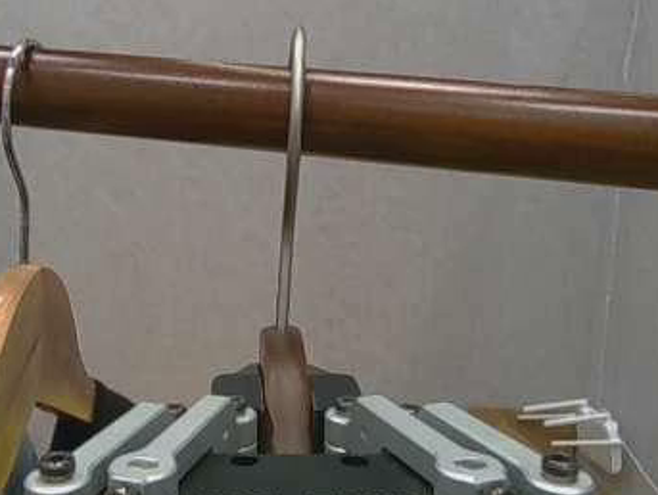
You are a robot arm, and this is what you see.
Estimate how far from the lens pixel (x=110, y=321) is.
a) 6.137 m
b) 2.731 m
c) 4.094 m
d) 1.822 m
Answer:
d) 1.822 m
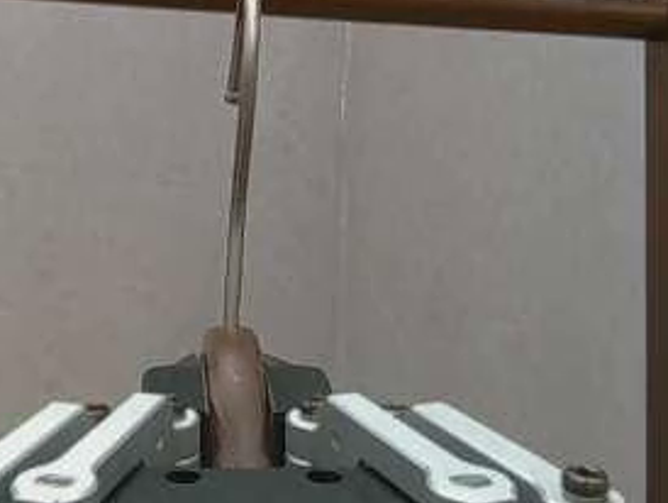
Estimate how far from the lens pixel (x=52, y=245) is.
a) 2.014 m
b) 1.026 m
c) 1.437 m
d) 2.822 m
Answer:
a) 2.014 m
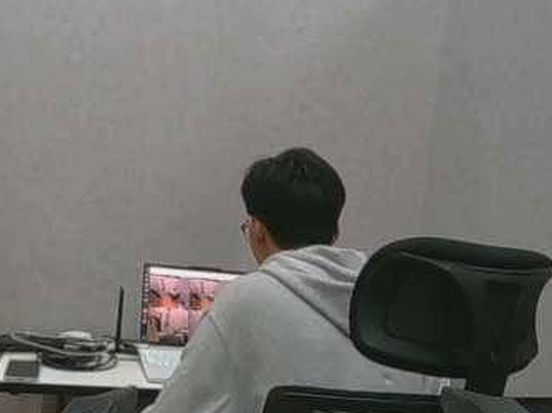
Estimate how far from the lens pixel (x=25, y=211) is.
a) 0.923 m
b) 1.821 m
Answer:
b) 1.821 m
